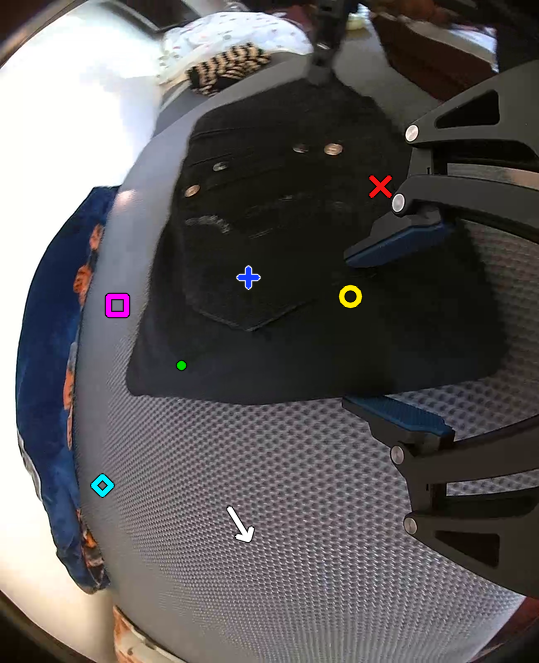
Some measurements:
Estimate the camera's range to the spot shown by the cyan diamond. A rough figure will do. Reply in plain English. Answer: From the viewpoint of this photo, the spot shown by the cyan diamond is 0.23 meters away.
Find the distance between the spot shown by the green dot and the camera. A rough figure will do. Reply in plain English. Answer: The range from the camera to the spot shown by the green dot is 0.14 meters.
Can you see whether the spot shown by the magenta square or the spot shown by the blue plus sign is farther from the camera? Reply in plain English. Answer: Of the spot shown by the magenta square and the spot shown by the blue plus sign, the camera is farther from the spot shown by the magenta square.
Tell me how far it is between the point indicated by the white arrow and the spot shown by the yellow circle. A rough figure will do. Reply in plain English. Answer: Measured in 3D, the distance from the point indicated by the white arrow to the spot shown by the yellow circle is 0.17 meters.
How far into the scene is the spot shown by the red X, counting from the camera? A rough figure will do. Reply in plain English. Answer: The distance between the lens and the spot shown by the red X is 0.12 meters.
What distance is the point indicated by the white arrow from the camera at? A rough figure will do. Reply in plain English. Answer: The depth of the point indicated by the white arrow is 0.13 meters.
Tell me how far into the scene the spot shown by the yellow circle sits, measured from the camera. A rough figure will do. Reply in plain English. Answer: Seen from the camera, the spot shown by the yellow circle lies at a depth of 0.11 meters.
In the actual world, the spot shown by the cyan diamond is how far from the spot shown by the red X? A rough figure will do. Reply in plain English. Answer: Straight-line distance, the spot shown by the cyan diamond to the spot shown by the red X: 0.42 meters.
